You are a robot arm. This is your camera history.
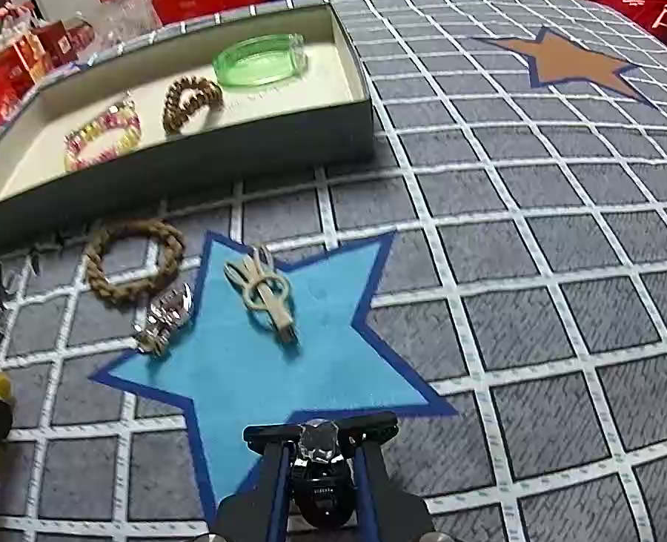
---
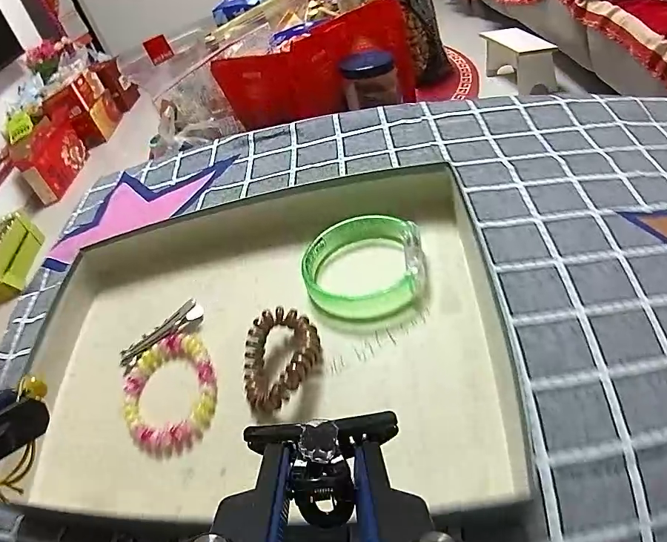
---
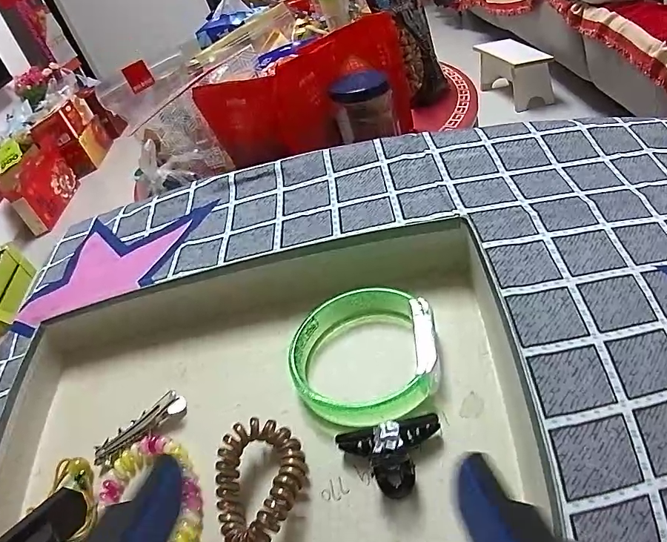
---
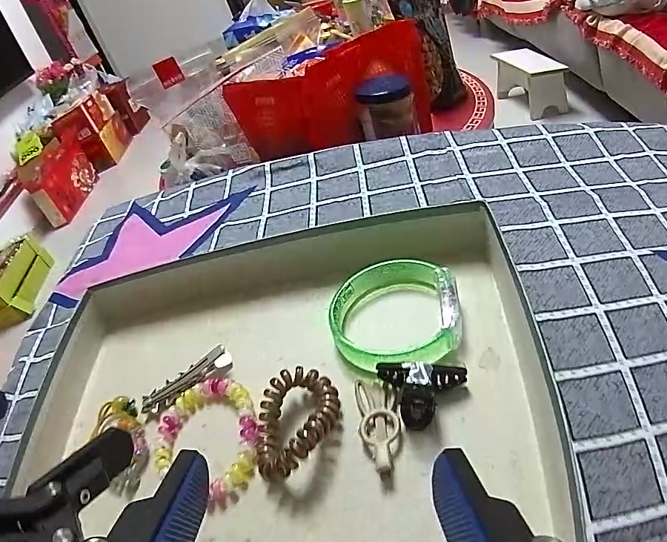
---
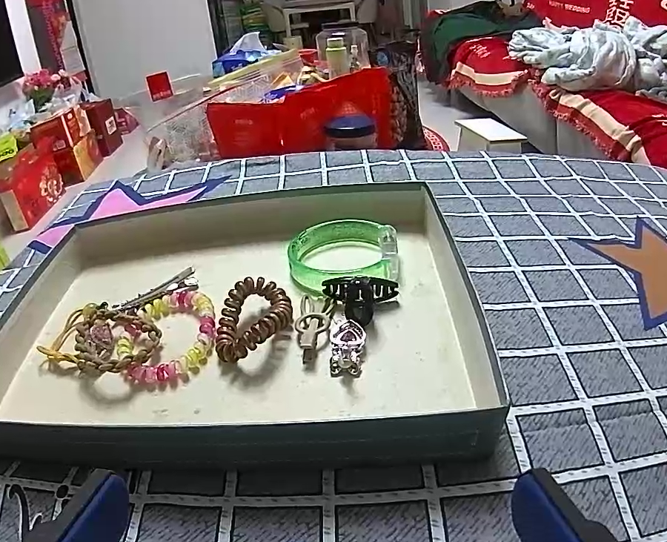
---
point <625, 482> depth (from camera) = 157 mm
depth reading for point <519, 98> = 1626 mm
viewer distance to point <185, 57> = 4213 mm
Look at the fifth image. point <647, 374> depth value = 206 mm
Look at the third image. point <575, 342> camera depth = 199 mm
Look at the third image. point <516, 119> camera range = 1434 mm
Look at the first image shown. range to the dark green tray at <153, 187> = 233 mm
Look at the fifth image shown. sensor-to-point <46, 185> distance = 2029 mm
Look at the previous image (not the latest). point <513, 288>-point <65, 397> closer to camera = point <513, 288>
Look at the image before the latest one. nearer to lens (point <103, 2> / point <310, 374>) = point <310, 374>
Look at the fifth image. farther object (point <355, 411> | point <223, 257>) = point <223, 257>
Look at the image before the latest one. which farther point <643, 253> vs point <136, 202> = point <136, 202>
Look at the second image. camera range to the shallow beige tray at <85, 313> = 322 mm
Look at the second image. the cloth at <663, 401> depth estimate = 173 mm
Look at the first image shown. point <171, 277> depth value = 197 mm
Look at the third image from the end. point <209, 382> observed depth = 237 mm
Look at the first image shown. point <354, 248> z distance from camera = 194 mm
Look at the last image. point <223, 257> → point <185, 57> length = 4711 mm
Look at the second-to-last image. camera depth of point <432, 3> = 801 mm
